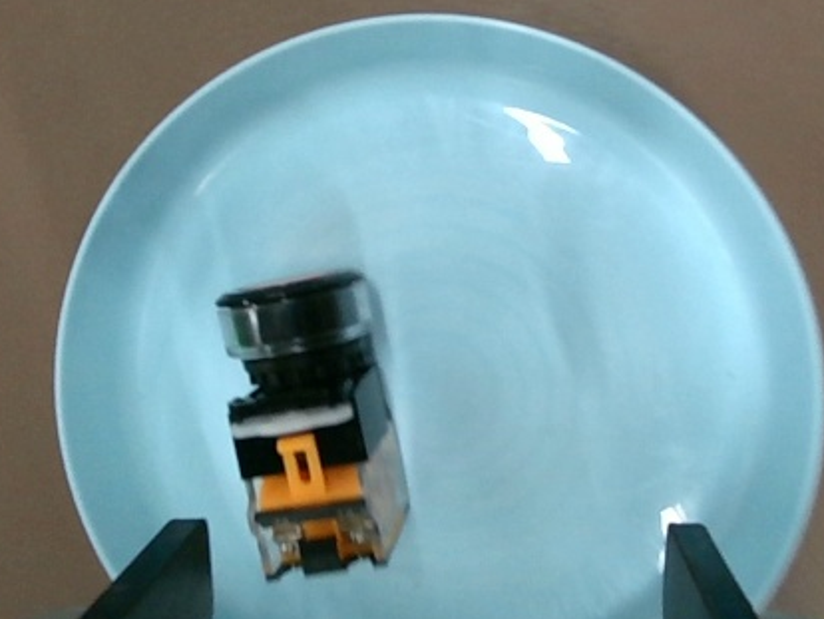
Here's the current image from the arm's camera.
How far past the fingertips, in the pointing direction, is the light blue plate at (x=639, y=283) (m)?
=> 0.036
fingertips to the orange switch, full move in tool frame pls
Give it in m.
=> left 0.029 / up 0.029 / forward 0.008
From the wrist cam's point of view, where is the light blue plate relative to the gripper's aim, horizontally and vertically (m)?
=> right 0.049 / up 0.057
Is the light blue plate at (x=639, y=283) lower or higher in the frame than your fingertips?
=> higher
